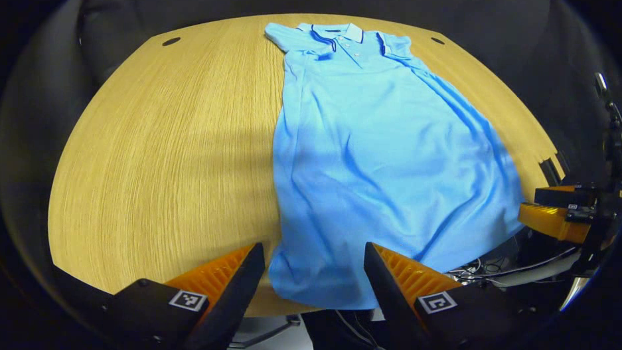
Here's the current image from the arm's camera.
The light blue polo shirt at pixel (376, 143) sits 0.230m from the camera.
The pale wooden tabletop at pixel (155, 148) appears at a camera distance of 0.208m.
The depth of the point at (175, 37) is 0.381m.
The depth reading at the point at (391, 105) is 0.266m.
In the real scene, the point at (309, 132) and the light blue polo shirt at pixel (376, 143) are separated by 0.077m, point to point.
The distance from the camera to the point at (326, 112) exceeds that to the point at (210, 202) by 0.058m.
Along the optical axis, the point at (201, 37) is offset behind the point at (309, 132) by 0.139m.
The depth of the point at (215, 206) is 0.186m.
